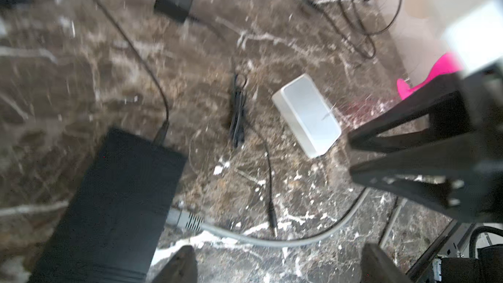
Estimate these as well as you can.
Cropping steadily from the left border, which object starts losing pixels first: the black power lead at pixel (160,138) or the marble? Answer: the marble
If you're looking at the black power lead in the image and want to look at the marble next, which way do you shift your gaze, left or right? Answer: left
